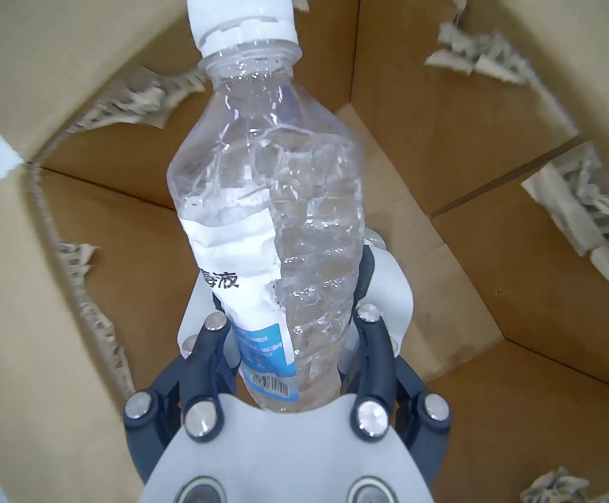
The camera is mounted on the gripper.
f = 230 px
Find the distance between point x=206, y=303 and the camera. Give it in millimetres. Number only.

101

Range to point x=377, y=97 (millimetres)? Number only.

184

Guess how far point x=504, y=320 is from the lens. Give it in millimetres. Number only.

199

Which of point x=476, y=317 and point x=438, y=447 is the camera farther from?

point x=476, y=317

What depth would a depth sensor at the camera report for point x=356, y=47 (millimetres)? Number only.

168

Quick one: depth of point x=387, y=186 (millimetres)? Number only.

240

need distance point x=206, y=303 to point x=356, y=47
Give it in millimetres. Number only.

217

